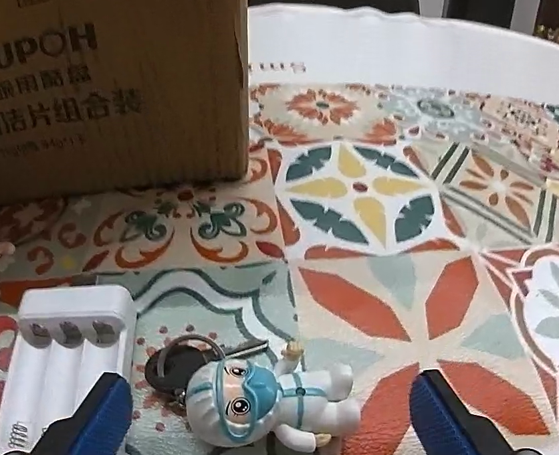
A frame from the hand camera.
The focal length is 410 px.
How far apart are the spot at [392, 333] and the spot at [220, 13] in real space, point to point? Best guess: 14 cm.
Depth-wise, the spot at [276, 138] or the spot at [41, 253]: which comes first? The spot at [41, 253], it seems.
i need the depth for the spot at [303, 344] I'd say 15 cm.
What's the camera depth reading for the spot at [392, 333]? Roughly 15 cm.
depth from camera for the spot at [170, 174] I'd estimate 21 cm.
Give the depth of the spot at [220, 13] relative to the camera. 15 cm or so.
